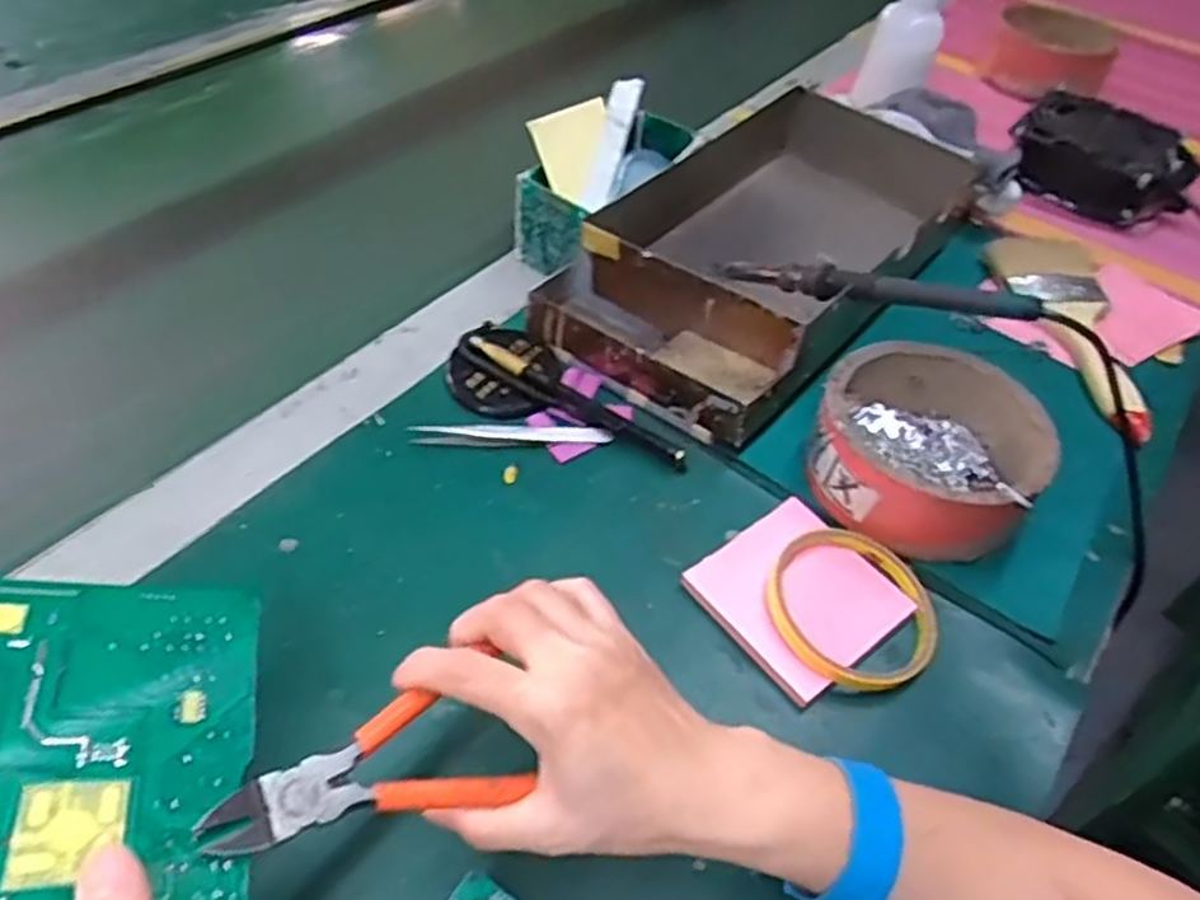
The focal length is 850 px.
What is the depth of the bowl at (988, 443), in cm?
48.4
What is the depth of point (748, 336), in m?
0.568
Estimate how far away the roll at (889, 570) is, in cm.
42.4
